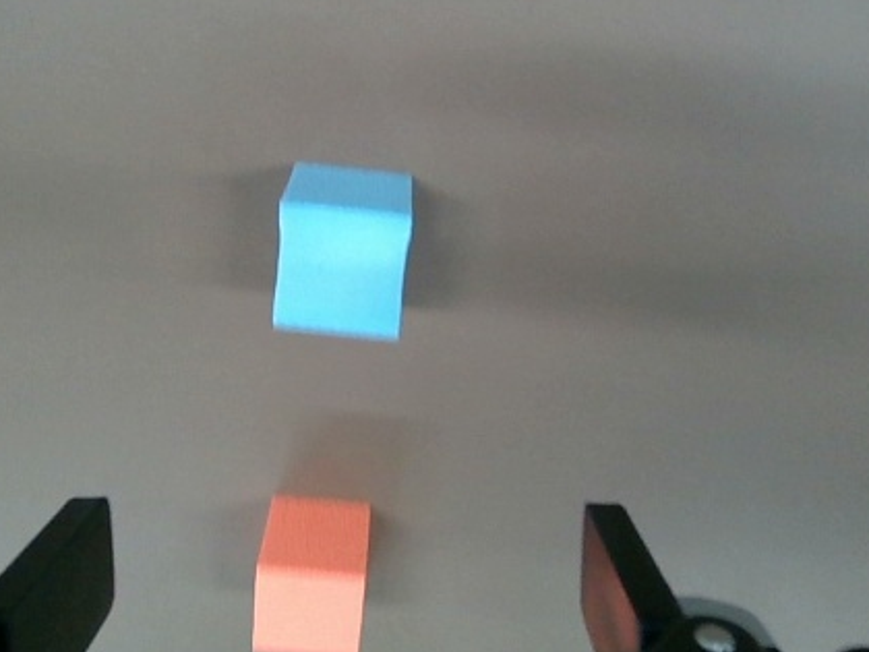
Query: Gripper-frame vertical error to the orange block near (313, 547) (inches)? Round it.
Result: Down: 6 inches.
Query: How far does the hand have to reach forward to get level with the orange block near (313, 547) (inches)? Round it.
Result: 11 inches.
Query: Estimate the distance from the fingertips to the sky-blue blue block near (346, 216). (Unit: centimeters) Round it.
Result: 20 centimeters.
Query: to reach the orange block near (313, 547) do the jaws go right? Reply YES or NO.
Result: NO.
